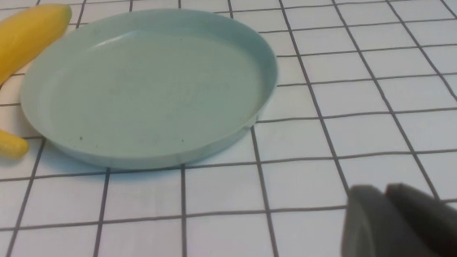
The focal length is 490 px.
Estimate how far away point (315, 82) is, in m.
0.376
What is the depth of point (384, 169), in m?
0.307
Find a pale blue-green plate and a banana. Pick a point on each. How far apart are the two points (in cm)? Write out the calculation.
Pale blue-green plate: pixel (152, 89), depth ≈ 37.0 cm
Banana: pixel (4, 48), depth ≈ 36.9 cm
Gap in the image plane ≈ 11.4 cm
Depth gap = 37.0 - 36.9 = 0.1 cm
Distance = √(gap in the image plane² + depth gap²) = √(11.4² + 0.1²) = 11.4 cm
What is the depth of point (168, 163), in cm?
30.2
